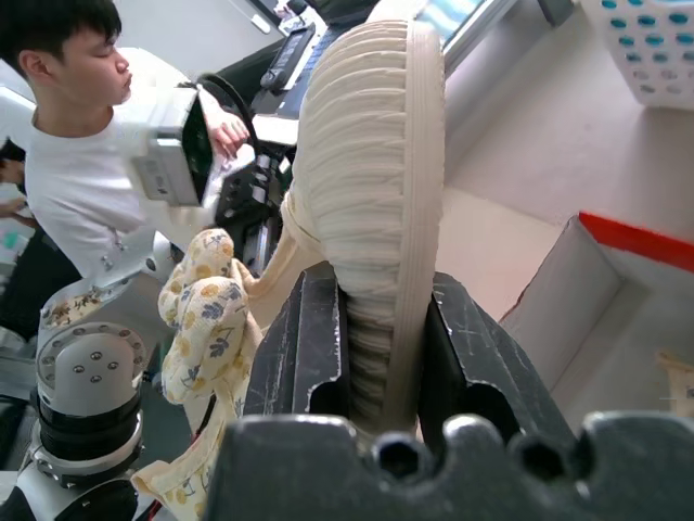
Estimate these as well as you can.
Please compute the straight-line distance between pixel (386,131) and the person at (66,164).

0.976 metres

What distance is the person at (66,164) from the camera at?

0.851 metres

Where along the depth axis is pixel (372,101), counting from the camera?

0.074 metres

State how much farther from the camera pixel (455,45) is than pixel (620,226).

0.174 metres

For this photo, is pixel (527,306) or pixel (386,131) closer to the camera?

pixel (386,131)

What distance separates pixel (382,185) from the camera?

0.071 metres

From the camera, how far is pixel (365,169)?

0.072 metres

